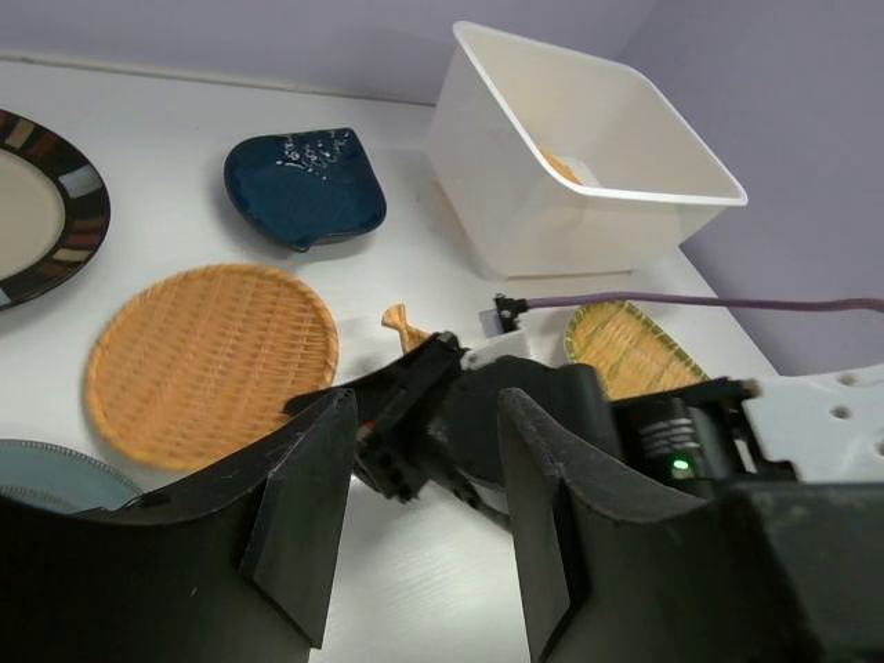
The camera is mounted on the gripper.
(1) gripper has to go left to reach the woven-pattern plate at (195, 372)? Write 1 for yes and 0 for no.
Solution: 1
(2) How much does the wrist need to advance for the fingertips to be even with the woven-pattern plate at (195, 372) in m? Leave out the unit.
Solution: 0.152
